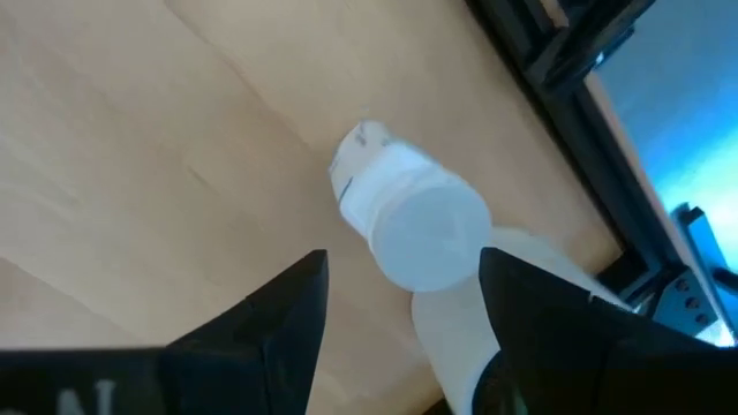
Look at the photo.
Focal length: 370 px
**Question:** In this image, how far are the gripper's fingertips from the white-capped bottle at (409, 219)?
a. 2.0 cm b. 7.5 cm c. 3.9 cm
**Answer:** a. 2.0 cm

